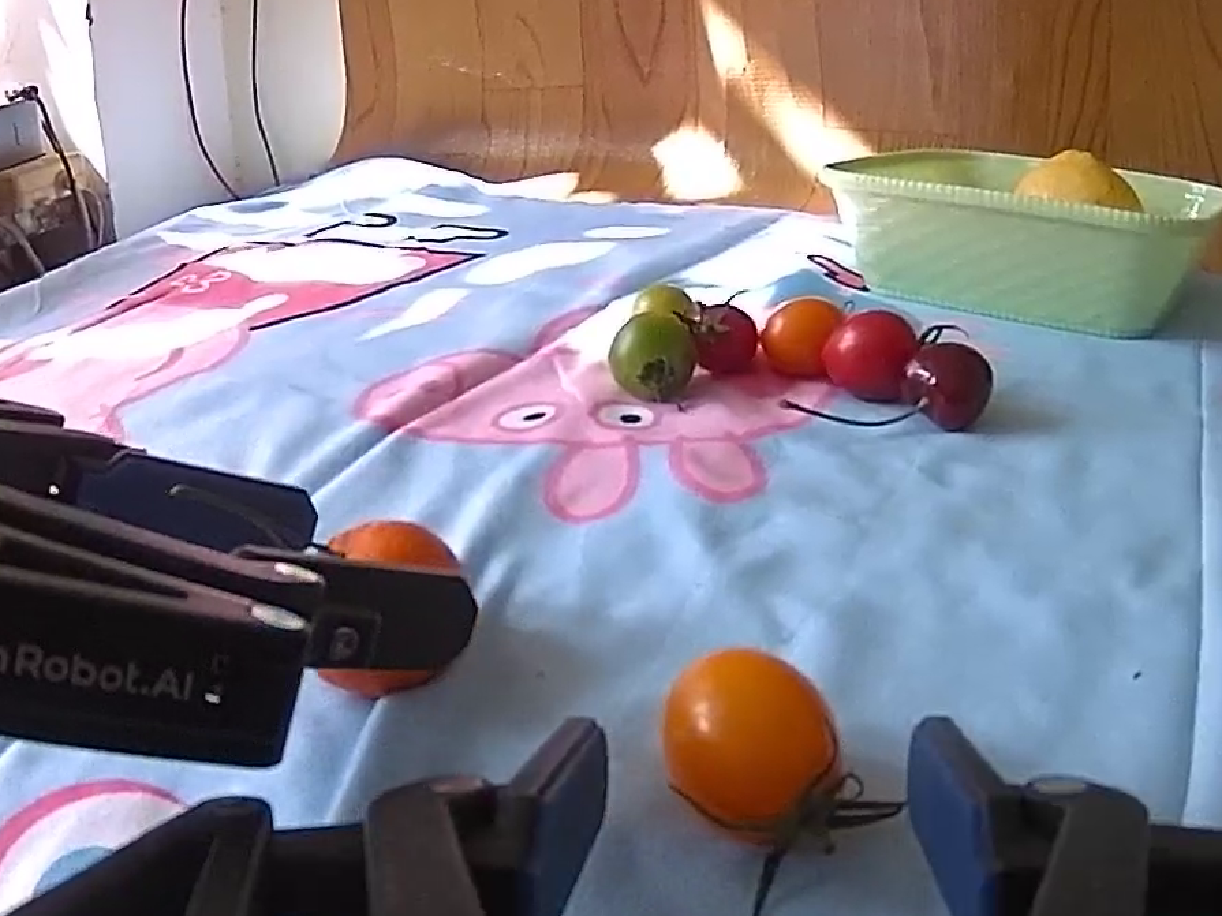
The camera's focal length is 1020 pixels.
Would turning the camera right swing it toward or away from the yellow lemon? Answer in JSON. Answer: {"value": "toward"}
Knock the yellow lemon into the cherry seen at (871, 348): which way does the cherry seen at (871, 348) go on camera, right or left? Answer in JSON. Answer: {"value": "left"}
Suppose another picture is butted against this photo's right edge. Is the cherry seen at (871, 348) nearer that shared border than the opposite edge? Answer in JSON. Answer: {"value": "yes"}
